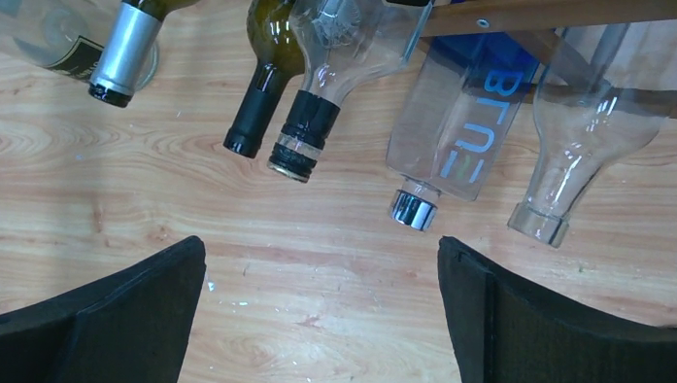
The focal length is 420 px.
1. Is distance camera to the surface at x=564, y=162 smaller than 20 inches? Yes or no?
yes
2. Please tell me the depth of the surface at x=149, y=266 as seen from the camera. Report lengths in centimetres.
10.9 centimetres
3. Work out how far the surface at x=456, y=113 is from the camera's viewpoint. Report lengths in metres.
0.322 metres
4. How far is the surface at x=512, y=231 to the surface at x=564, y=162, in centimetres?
15.7 centimetres
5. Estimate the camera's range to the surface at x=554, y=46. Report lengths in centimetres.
23.6 centimetres
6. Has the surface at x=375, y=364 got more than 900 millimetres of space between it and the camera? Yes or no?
no
